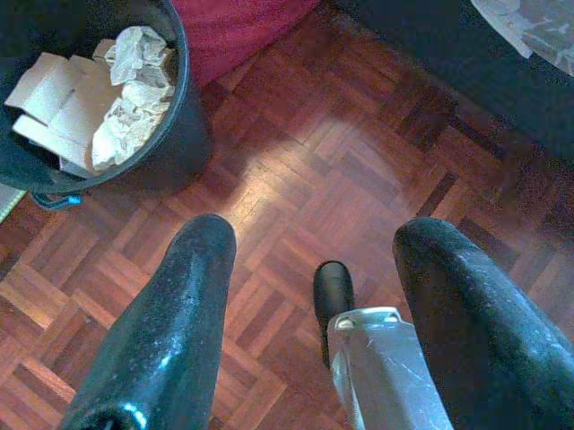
Of the wooden parquet floor located at (359, 170) and the black wastebasket located at (170, 134), which one is farther from the camera? the wooden parquet floor
Is pixel (313, 398) less than 10 in away from where the picture was taken? Yes or no? no
From the camera, how far is pixel (256, 232)? 26.2 in
what is distance of pixel (344, 185) to the camera 26.3 in
Pixel (281, 294) — depth? 25.6 in
Which one is less deep in the scene, pixel (493, 162) or pixel (487, 360)? pixel (487, 360)
does pixel (568, 23) sit further than 9 in away from the lens
Yes or no? yes
